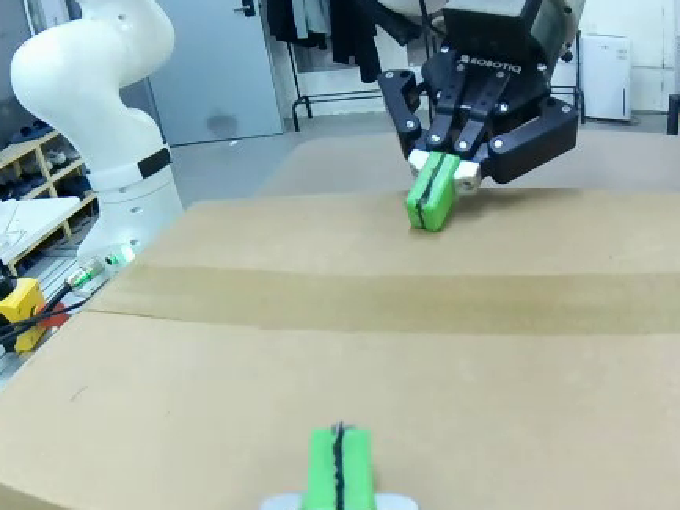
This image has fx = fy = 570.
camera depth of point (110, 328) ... 9.9 in
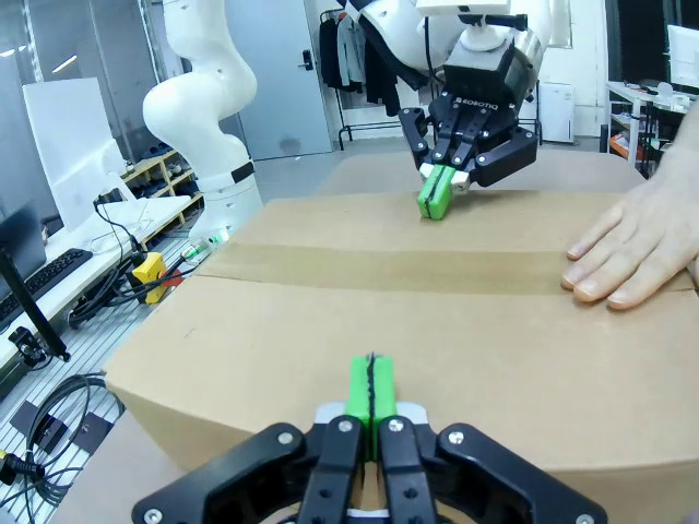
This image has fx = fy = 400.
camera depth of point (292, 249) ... 11.3 in
